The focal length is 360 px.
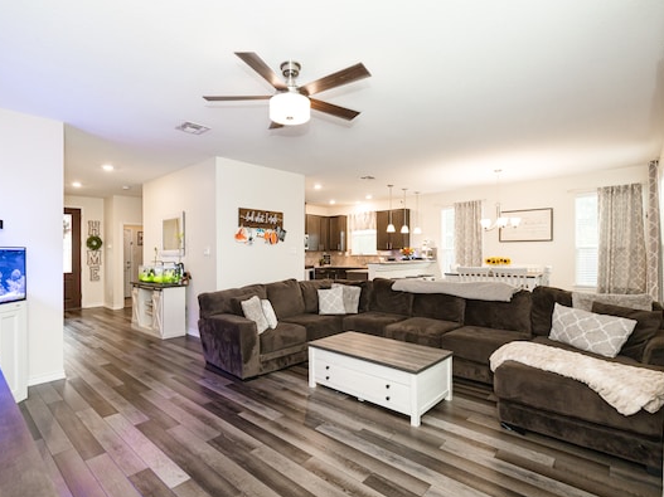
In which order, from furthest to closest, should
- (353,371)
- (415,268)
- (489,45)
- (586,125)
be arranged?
1. (415,268)
2. (586,125)
3. (353,371)
4. (489,45)

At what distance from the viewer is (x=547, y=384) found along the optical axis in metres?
2.54

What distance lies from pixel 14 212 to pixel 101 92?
1.50 meters

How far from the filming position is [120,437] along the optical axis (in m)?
2.44

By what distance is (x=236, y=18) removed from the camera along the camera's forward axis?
209cm

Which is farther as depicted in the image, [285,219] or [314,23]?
[285,219]

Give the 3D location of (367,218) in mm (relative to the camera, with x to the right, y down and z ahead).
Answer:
(914, -810, 9849)

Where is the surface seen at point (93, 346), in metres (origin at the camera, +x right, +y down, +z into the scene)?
(-3.28, 1.35, 4.66)

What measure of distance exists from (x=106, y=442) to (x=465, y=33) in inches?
143

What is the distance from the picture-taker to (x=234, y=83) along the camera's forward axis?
2.81 meters

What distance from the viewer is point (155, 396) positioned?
314cm

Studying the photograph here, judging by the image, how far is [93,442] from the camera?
2.36m

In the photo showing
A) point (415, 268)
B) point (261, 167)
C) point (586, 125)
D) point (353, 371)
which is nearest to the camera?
point (353, 371)

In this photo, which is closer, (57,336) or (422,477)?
(422,477)

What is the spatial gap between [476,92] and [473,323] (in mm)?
2420

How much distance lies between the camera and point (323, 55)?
2.53m

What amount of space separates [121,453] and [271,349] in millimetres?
1729

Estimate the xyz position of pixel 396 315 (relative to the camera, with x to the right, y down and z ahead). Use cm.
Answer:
(82, 88, 475)

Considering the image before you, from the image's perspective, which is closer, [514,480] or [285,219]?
[514,480]

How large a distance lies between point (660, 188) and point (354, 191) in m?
4.98

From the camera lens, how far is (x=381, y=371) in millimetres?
2950

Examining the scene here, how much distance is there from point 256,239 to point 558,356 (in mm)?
4097

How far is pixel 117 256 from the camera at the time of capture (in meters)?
7.95
